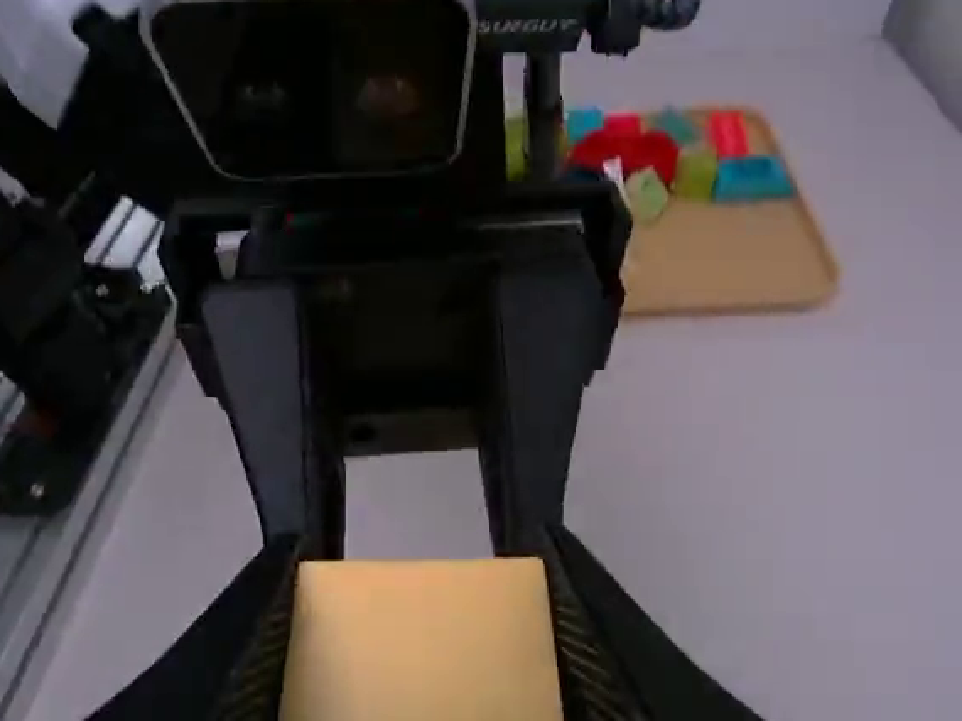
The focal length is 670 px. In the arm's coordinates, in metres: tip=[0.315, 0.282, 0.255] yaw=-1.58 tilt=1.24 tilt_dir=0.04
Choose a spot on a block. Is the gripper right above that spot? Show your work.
Block: at (422, 645)
Going straight down, the gripper lands at: (428, 566)
Offset right in the picture ≈ 0.000 m
Offset up in the picture ≈ -0.013 m
Picture right, in the arm's axes = (cos(yaw), sin(yaw)) = (cos(-1.58), sin(-1.58)) = (-0.009, -1.000)
Picture up, in the arm's axes = (-sin(yaw), cos(yaw)) = (1.000, -0.009)
Move = offset right × picture right + offset up × picture up = 0.000 × (-0.009, -1.000) + (-0.013) × (1.000, -0.009) = (-0.013, 0.000) m
Target = tip + move = (0.315, 0.282) + (-0.013, 0.000) = (0.302, 0.282) m
Distance to move = √((-0.013)² + 0.000²) = 0.013 m
Lined up (within 0.02 m)? 0.013 < 0.02, so yes
